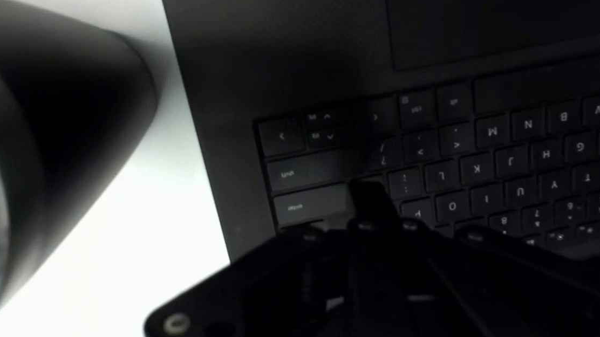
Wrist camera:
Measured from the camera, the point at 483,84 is 0.196m away.
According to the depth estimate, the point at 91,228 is 0.195m from the camera.
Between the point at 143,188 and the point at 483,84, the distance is 0.175m.
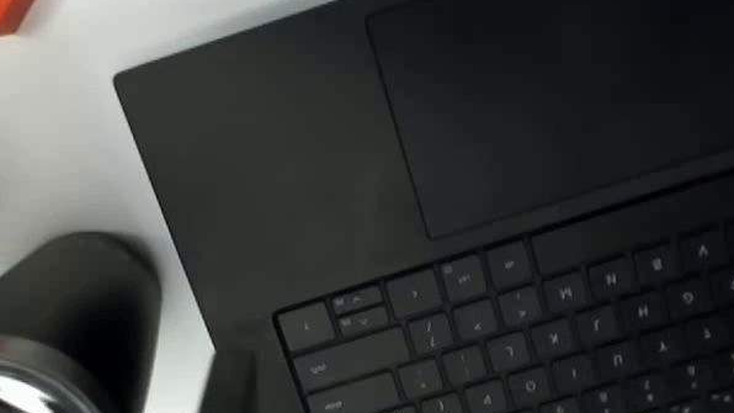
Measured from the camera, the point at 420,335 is 0.372m away.
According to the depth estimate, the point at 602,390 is 0.385m from the camera.
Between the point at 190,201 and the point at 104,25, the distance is 0.073m.
